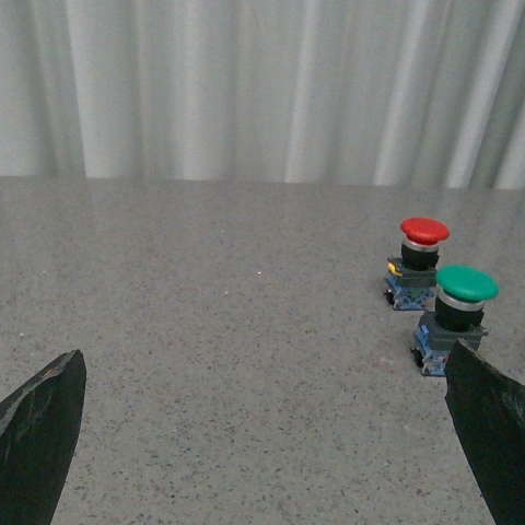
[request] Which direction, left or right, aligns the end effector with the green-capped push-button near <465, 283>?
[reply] The green-capped push-button near <465, 283>? right.
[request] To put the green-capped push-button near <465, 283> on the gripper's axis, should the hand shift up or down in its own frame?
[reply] Go down.
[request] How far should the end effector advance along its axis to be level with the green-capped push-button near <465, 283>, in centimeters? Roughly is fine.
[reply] 16 cm in the pointing direction.
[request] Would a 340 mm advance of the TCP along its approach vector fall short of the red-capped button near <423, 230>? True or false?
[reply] False
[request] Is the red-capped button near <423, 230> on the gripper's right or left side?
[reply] Right for the red-capped button near <423, 230>.
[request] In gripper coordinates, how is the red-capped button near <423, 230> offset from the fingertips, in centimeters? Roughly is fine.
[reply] You'd move 16 cm right, 8 cm down and 25 cm forward.
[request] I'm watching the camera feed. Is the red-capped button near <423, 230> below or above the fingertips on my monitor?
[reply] In the image, the red-capped button near <423, 230> is above the fingertips.
